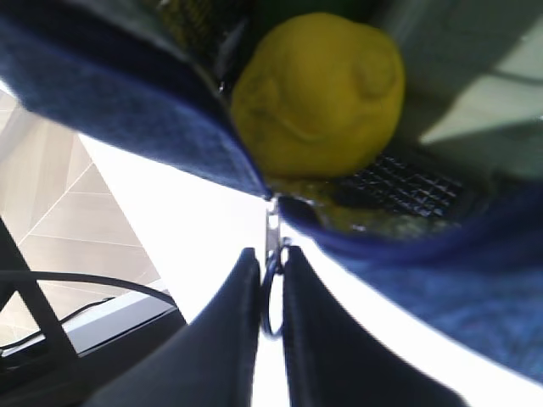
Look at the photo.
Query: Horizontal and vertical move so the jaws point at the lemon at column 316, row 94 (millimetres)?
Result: right 15, then up 47
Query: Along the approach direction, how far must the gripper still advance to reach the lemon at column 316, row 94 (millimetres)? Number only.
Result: 25
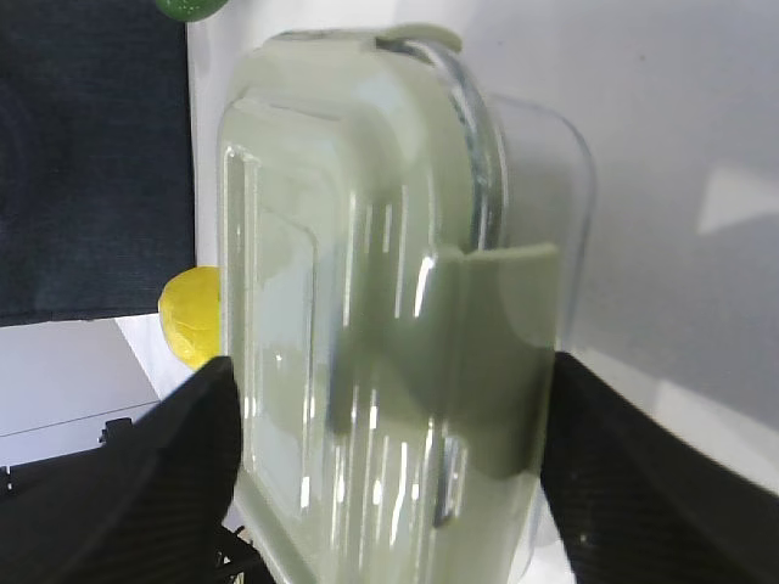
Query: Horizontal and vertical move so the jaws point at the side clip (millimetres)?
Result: right 16, then up 21
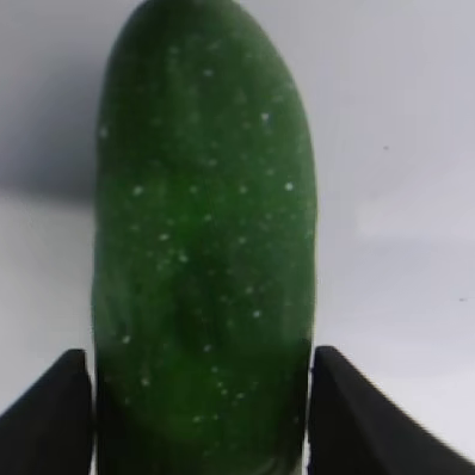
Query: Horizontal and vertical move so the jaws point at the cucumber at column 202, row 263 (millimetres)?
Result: right 0, then up 35
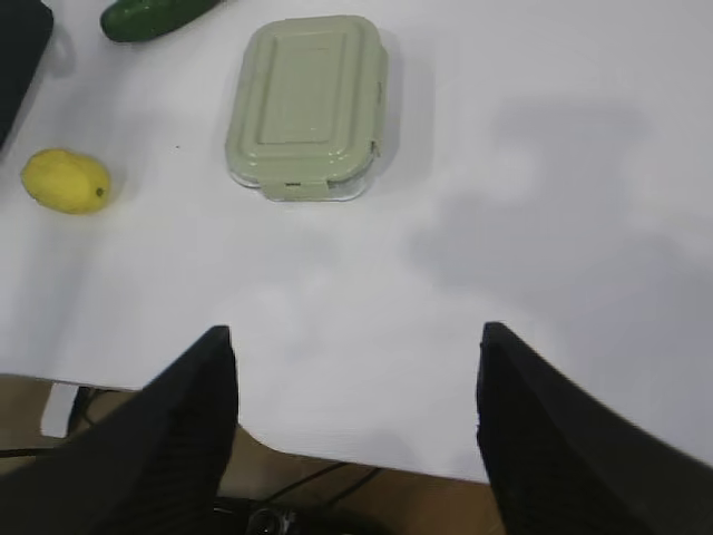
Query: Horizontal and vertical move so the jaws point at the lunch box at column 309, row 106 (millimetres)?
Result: left 25, then up 7
